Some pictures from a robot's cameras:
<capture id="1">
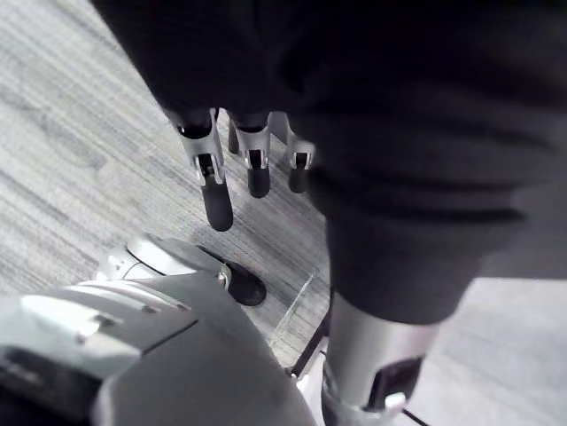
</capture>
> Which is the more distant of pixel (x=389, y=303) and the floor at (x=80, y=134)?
floor at (x=80, y=134)
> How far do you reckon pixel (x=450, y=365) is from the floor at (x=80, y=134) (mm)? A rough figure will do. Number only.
713
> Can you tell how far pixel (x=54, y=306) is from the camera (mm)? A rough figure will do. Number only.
101
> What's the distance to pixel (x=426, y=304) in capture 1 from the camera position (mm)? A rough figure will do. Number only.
71
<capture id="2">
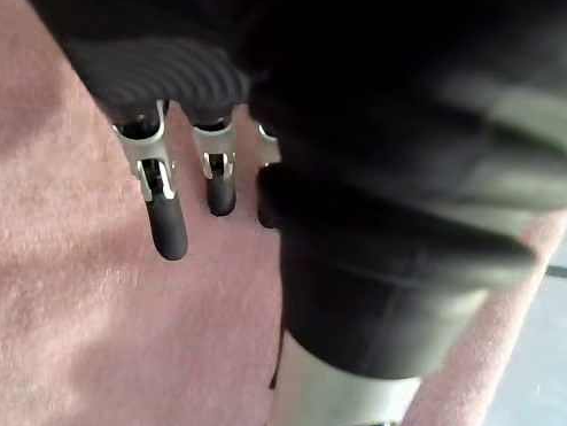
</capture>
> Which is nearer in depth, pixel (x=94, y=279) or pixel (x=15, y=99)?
pixel (x=15, y=99)
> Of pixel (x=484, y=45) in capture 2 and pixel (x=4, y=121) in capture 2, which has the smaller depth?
pixel (x=484, y=45) in capture 2
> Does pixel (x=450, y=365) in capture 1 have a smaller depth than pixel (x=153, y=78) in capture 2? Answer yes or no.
No.
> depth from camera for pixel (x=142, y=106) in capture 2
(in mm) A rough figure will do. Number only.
92
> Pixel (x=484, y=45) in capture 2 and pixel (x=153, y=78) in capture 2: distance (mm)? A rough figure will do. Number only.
62
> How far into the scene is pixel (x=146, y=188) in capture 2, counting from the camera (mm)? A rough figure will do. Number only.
143
